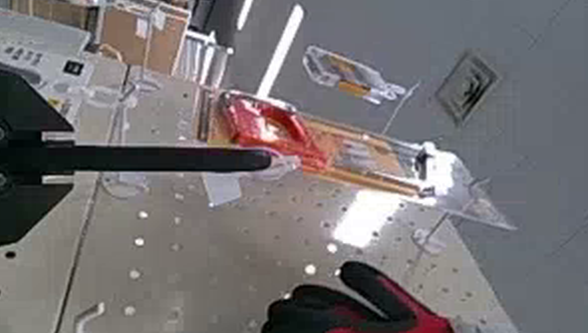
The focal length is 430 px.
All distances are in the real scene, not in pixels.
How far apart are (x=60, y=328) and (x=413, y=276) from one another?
1.021ft

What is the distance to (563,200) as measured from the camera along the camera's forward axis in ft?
4.647

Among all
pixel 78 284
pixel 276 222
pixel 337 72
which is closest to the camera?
pixel 78 284

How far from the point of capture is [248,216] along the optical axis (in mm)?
389

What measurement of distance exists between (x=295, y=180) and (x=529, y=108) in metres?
1.382

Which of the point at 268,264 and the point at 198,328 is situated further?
the point at 268,264

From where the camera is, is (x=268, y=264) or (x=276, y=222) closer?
(x=268, y=264)

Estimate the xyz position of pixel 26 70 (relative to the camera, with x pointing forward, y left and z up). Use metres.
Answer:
(0.273, 0.181, 0.065)

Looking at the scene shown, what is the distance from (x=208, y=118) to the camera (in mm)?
344

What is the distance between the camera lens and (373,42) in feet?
8.023

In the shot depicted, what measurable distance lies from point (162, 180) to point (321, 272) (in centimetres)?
16.1

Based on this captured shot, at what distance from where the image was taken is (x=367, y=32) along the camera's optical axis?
250.9 centimetres

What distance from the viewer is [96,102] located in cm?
28.7

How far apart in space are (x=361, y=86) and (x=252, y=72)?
148.48 inches

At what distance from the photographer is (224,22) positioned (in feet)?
17.388

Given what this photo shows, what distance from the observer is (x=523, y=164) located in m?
1.557

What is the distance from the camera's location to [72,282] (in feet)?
0.888

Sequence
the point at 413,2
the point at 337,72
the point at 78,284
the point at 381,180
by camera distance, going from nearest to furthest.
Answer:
the point at 78,284, the point at 381,180, the point at 337,72, the point at 413,2

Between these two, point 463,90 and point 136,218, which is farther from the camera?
point 463,90

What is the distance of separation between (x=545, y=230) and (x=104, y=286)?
1.490 metres

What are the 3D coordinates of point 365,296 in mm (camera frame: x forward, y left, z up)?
(288, -46, -85)

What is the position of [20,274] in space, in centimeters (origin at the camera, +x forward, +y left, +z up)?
(25.8, 17.4, -6.9)

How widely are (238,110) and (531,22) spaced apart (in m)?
1.592
